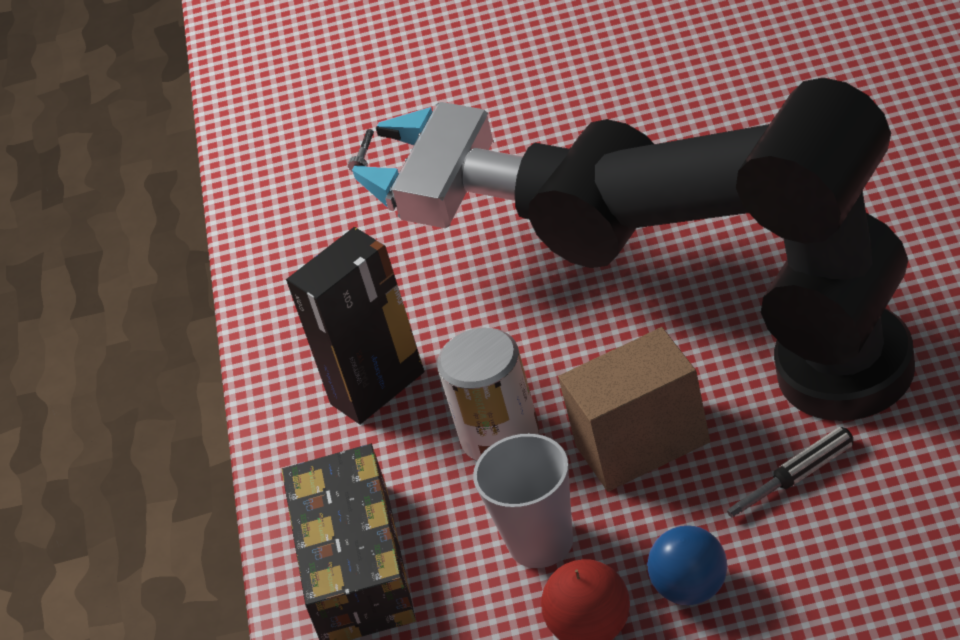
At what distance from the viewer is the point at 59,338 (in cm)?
374.6

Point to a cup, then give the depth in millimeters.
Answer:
(520, 483), 2061 millimeters

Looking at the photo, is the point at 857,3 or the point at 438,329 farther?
the point at 857,3

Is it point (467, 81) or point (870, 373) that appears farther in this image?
point (467, 81)

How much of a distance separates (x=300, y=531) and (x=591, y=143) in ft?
1.475

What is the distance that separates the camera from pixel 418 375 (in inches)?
88.32

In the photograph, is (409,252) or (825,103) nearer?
(825,103)

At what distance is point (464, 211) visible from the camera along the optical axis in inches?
94.51

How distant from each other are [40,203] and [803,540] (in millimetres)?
2263

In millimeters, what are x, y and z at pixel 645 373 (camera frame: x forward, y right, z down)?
(2057, 145, 47)

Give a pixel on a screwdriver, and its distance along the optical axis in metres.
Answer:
(799, 467), 2.048 metres

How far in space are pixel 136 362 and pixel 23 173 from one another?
0.566m

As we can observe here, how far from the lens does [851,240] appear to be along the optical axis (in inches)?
78.25

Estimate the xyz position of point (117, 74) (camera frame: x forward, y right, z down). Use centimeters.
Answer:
(421.3, -64.8, -43.9)

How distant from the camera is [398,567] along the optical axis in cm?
200.4

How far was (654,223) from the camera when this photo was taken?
2122 mm

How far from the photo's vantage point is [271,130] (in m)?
2.556

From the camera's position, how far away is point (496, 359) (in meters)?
2.085

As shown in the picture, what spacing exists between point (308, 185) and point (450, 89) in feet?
0.640
